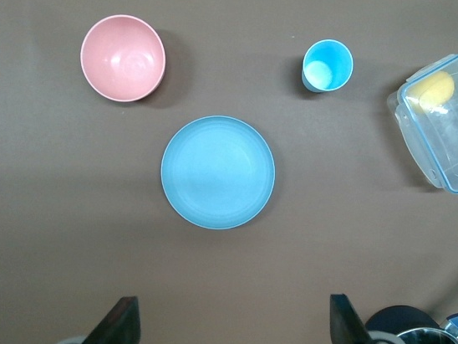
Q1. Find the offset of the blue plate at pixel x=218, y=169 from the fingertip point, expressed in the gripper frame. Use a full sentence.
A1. Getting the fingertips onto the blue plate at pixel x=218, y=169 requires moving 5.4 cm to the left, 3.2 cm up and 42.9 cm forward.

